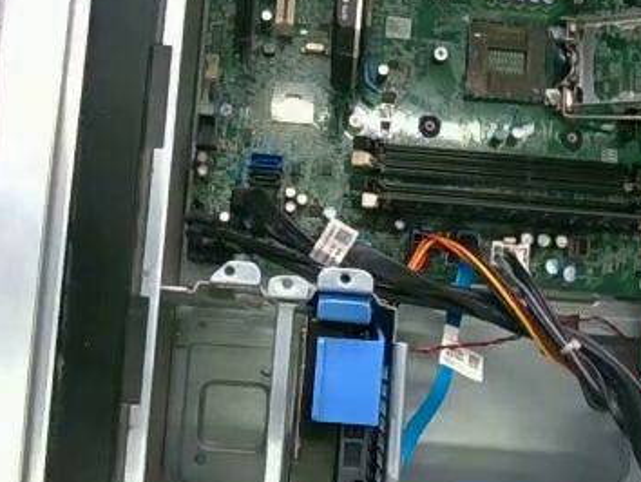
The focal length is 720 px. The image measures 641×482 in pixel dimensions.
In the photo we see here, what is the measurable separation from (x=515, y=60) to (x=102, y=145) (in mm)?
246

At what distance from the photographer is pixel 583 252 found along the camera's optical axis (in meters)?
0.363

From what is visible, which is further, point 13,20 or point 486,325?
point 13,20

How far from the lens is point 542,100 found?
377mm

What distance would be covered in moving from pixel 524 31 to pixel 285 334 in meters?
0.241

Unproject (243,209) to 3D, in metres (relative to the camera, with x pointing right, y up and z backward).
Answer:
(-0.036, 0.014, -0.337)

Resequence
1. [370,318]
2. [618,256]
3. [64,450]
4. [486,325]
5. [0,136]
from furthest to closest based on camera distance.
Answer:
[0,136]
[618,256]
[486,325]
[370,318]
[64,450]

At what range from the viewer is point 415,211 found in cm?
35.7

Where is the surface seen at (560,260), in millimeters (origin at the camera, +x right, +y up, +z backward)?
(123, -10, -366)

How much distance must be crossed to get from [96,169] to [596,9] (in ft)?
0.960

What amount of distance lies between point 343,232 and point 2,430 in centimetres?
21.6

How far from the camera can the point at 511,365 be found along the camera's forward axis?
0.380 meters

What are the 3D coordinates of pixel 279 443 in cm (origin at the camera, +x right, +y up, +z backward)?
(-1.3, -6.3, -22.0)

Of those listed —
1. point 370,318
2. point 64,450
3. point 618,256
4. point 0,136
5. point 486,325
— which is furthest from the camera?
point 0,136

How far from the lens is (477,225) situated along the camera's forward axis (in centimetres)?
36.4

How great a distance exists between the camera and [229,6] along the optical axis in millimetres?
384

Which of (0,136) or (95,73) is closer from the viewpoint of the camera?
(95,73)

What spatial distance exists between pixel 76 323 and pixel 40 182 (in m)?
0.208

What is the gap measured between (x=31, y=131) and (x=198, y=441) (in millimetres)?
188

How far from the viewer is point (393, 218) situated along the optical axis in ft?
1.194

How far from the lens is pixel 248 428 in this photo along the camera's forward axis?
370 mm

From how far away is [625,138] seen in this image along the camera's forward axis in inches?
14.81
